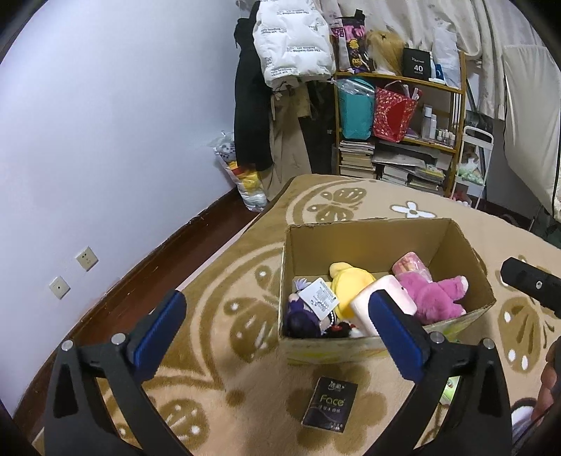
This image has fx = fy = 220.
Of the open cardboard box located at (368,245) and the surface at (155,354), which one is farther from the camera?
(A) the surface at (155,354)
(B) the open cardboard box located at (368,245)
(B)
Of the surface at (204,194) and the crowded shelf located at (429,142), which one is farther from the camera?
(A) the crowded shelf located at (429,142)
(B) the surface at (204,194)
(B)
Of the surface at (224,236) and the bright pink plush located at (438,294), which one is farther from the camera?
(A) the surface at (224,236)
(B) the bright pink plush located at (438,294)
(A)
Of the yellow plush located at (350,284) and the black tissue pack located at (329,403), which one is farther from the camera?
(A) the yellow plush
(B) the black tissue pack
(A)
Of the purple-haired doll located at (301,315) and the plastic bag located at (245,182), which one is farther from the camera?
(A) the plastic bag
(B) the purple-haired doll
(A)
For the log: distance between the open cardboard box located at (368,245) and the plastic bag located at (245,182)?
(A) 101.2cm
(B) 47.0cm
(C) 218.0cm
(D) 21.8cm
(A)
